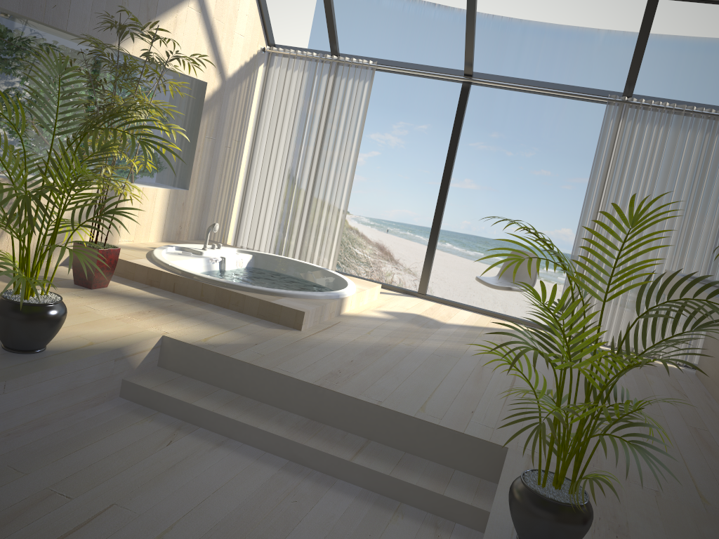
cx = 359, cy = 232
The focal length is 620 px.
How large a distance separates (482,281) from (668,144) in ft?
6.24

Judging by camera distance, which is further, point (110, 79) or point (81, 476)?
point (110, 79)

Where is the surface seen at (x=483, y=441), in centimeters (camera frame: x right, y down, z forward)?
(55, 93, 275)

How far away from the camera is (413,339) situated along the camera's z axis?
14.0 feet

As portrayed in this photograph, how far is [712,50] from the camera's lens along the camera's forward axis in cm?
1384

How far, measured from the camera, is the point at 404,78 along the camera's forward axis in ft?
51.3

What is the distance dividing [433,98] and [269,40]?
997cm

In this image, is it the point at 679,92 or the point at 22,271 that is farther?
the point at 679,92

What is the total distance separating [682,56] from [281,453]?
1459 cm

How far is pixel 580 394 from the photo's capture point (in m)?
3.77

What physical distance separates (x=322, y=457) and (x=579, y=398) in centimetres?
175

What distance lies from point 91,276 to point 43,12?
1.63m

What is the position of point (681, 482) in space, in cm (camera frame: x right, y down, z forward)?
(141, 110, 273)

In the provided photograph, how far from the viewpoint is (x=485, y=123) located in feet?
51.3

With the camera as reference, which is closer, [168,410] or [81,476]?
[81,476]

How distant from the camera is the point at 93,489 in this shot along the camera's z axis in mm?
2253

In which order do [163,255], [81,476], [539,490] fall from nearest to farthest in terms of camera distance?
1. [539,490]
2. [81,476]
3. [163,255]

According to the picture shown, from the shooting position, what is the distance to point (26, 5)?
3.66 meters

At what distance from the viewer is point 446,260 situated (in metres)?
16.0

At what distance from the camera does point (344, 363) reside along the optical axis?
3444mm

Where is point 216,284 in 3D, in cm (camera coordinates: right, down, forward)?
(-95, 35, 415)

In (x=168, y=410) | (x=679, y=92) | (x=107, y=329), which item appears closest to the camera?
(x=168, y=410)

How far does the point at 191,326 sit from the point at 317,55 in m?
3.47
